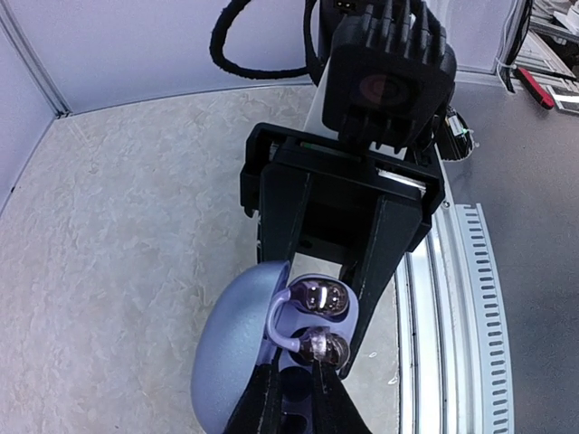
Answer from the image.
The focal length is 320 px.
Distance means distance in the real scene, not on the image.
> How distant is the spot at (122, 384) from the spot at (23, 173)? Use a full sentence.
The straight-line distance between the spot at (23, 173) and the spot at (122, 384) is 52.5 cm.
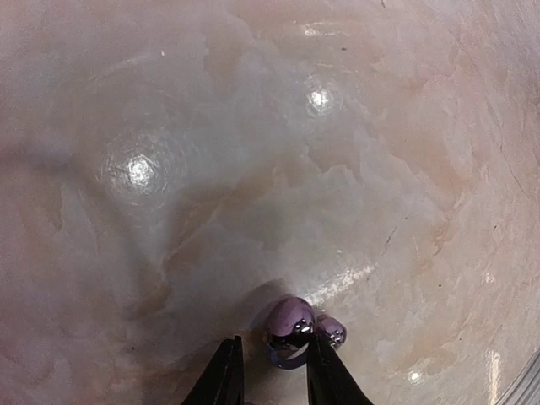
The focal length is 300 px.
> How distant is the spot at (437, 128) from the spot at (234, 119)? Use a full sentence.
The straight-line distance between the spot at (234, 119) and the spot at (437, 128) is 9.9 cm.
